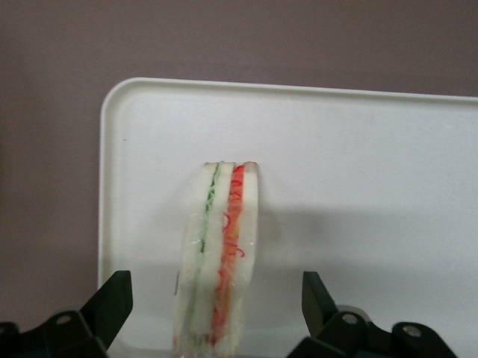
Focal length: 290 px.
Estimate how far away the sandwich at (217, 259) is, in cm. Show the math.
Physical size ≈ 4.6 cm
Opposite edges: (182, 255), (253, 265)
Size in pixels = sqrt((253 - 182)^2 + (265 - 255)^2) = 72 px
Depth = focal length * physical size / size in pixels = 290 * 4.6 / 72 = 18.5 cm
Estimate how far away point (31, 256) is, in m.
0.270
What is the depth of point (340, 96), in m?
0.250
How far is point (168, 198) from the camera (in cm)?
26.1
